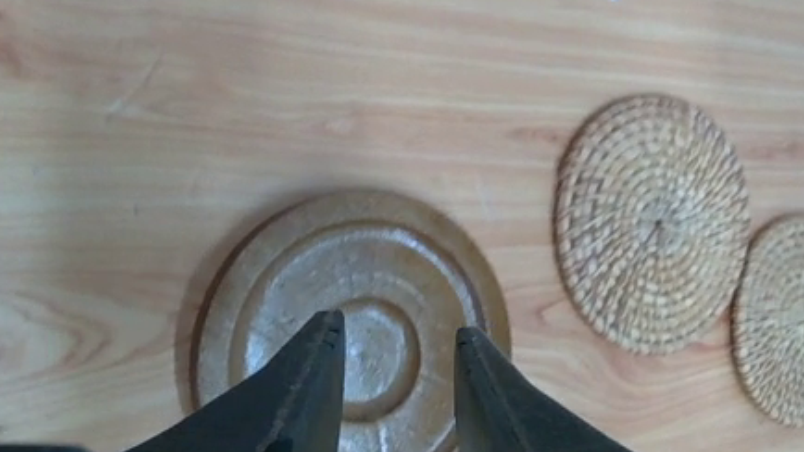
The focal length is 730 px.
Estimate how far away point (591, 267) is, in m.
0.281
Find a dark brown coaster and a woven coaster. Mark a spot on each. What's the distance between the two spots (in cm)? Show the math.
Dark brown coaster: at (382, 258), depth ~ 23.5 cm
Woven coaster: at (651, 215), depth ~ 29.7 cm
Offset across the image ~ 11.0 cm
Depth offset = 29.7 - 23.5 = 6.2 cm
Distance = sqrt(offset across the image**2 + depth offset**2) = sqrt(11.0**2 + 6.2**2) = 12.6 cm
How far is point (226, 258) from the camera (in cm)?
22.1
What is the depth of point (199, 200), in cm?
21.8
